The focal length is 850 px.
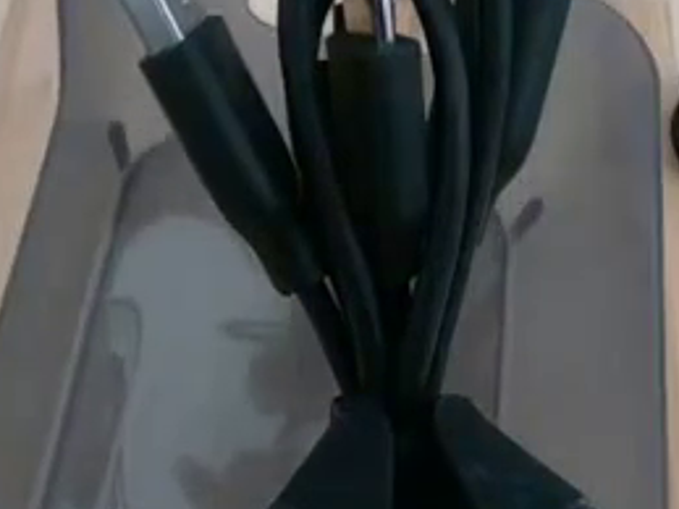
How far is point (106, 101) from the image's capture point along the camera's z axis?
0.27 meters

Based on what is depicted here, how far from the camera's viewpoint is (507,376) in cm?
24.9

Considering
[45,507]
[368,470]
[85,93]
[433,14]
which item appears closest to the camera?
[368,470]

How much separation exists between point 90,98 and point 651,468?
20.4cm

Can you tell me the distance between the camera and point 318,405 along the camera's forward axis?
0.781ft

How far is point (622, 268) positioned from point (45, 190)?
0.591 feet

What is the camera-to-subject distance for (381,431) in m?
0.09

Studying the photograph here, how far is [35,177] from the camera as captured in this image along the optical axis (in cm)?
25.6

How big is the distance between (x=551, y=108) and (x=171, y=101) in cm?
20.6

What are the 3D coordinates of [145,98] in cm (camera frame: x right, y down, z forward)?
(-6.2, -4.9, 27.2)

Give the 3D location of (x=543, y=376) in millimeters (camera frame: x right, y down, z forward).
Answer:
(60, 36, 251)

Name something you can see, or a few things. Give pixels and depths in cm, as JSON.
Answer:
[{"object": "tray", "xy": [543, 200], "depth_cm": 27.6}]

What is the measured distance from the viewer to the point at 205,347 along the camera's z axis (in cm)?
24.1

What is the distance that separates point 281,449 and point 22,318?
0.268ft

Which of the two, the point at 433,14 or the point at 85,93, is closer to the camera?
the point at 433,14

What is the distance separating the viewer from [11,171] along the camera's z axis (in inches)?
10.08

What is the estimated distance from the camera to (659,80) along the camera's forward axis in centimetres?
30.3

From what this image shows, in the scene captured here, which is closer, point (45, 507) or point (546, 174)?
point (45, 507)
